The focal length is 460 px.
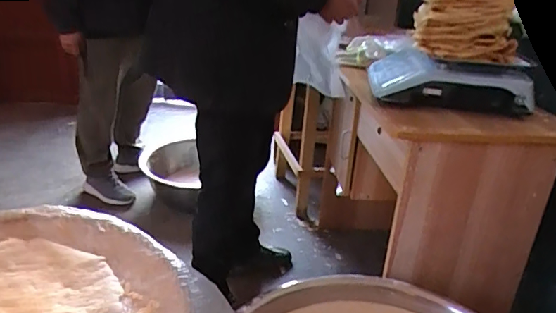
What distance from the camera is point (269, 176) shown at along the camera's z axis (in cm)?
218.6

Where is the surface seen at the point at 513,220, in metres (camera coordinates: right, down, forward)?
(0.534, 0.144, 1.047)

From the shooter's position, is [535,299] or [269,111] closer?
[269,111]

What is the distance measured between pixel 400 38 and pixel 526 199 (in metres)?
0.554

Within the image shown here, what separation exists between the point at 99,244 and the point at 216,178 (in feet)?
1.061

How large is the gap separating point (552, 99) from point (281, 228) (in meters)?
1.089

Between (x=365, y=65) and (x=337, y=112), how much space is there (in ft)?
0.755

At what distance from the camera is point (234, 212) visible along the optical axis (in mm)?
1375

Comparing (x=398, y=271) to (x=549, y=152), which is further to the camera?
(x=398, y=271)

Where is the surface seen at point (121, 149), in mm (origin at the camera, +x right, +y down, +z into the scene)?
(-825, -39, 2431)

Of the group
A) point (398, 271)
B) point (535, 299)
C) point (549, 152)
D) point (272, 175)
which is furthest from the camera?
point (272, 175)

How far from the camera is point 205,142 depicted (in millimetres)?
1044

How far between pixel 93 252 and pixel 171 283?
0.285 metres

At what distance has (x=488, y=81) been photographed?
0.994m

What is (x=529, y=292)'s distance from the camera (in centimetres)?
125.2

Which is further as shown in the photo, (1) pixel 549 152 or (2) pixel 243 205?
(2) pixel 243 205

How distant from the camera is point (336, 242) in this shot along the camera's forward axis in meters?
1.773

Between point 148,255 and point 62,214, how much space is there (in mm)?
298

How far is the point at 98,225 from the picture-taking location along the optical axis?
114.9 cm

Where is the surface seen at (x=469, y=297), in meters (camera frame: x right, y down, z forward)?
(0.473, 0.349, 1.142)

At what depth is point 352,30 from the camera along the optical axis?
170.8 cm

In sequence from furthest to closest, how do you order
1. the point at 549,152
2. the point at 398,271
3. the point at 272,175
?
the point at 272,175, the point at 398,271, the point at 549,152

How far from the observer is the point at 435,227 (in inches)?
41.20
